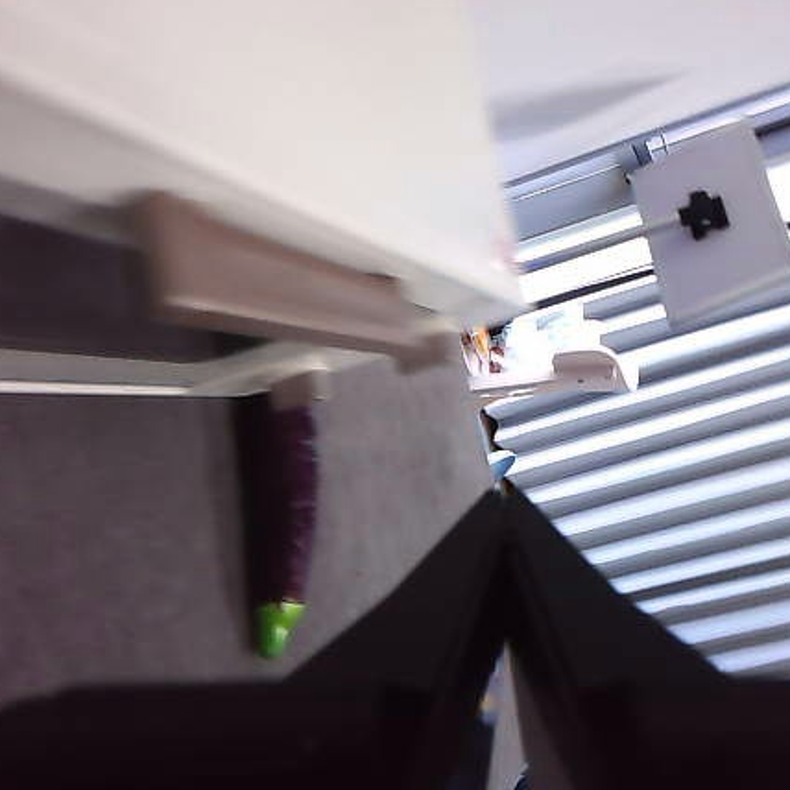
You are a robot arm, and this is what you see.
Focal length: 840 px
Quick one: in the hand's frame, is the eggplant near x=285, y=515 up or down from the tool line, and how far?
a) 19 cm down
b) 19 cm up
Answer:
a) 19 cm down
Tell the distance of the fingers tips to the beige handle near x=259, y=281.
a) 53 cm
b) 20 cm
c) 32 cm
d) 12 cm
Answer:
d) 12 cm
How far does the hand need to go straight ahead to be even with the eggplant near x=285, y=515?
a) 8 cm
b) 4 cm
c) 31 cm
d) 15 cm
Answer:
c) 31 cm
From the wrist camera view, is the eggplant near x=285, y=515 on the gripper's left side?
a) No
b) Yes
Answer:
b) Yes
